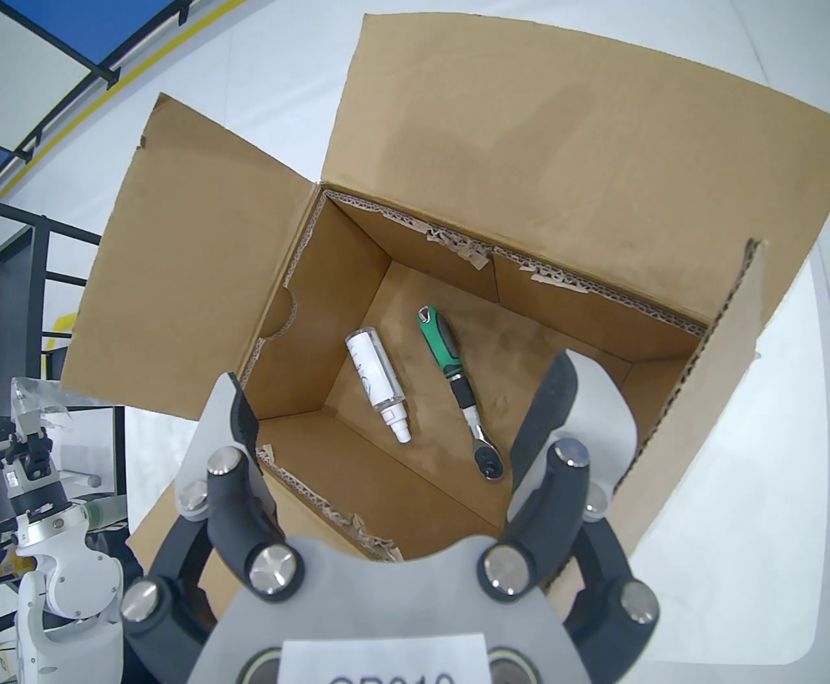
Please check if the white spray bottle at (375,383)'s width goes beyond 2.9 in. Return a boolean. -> False
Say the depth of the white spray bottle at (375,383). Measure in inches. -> ~14.8 in.
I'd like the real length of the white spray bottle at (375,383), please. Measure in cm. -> ~14.5 cm.
